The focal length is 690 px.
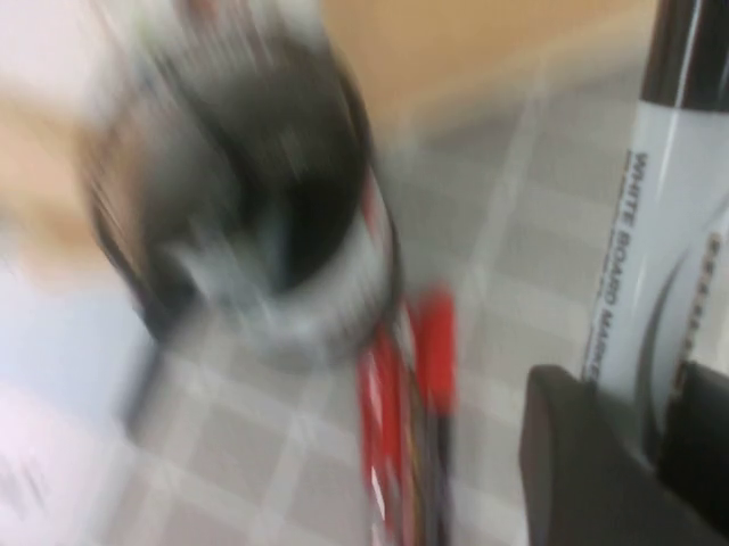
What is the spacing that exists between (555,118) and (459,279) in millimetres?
86

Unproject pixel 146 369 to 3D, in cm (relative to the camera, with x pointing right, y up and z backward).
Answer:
(-9.8, -4.1, -32.3)

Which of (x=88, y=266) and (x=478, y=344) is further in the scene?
(x=88, y=266)

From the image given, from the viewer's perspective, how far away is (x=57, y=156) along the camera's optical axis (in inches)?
13.92

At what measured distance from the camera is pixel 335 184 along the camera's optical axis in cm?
22.2

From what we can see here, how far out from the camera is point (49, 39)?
1.207 feet

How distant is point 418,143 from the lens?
1.070 feet

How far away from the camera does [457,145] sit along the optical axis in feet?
1.057

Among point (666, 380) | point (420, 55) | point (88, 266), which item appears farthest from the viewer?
point (88, 266)

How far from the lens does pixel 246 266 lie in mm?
218

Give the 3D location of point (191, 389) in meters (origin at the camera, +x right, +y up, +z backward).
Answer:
(-0.075, -0.050, -0.317)

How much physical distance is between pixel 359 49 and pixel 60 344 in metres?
0.197

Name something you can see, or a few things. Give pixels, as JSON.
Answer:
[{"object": "pen", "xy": [666, 228]}]

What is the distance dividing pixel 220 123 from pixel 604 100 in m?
0.178

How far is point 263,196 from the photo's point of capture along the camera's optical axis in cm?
22.4

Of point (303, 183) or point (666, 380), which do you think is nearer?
point (666, 380)

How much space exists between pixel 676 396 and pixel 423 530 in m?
0.193

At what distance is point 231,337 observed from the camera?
31.9cm
